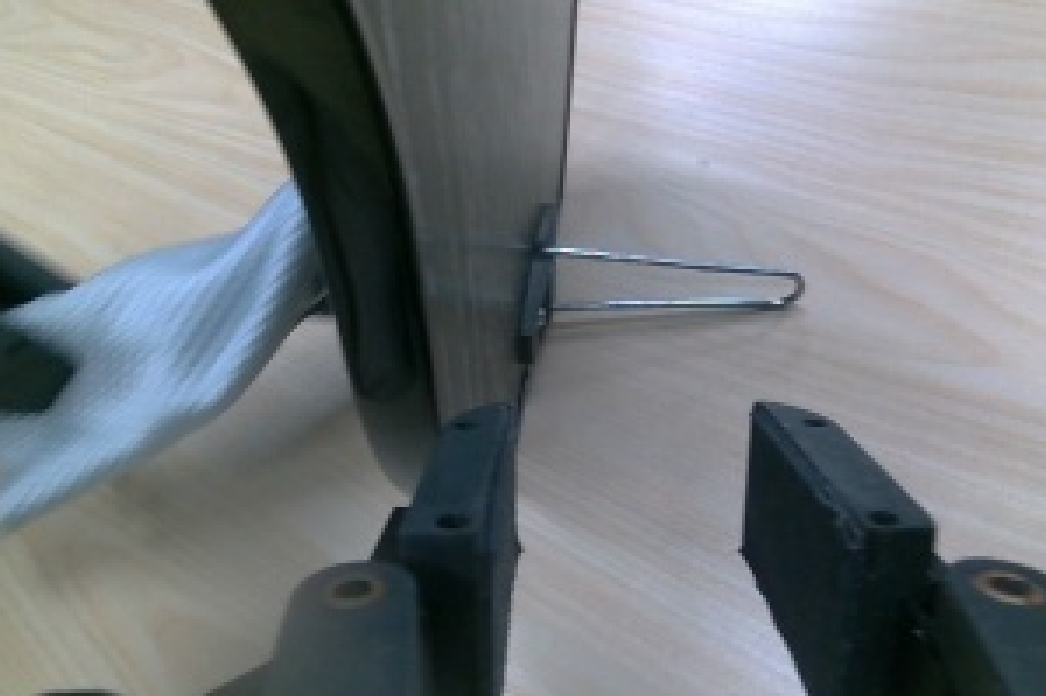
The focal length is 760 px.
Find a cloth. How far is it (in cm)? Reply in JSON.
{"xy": [173, 327], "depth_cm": 16.2}
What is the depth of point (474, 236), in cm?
12.1
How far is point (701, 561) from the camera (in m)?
0.175
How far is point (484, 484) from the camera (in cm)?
8.0
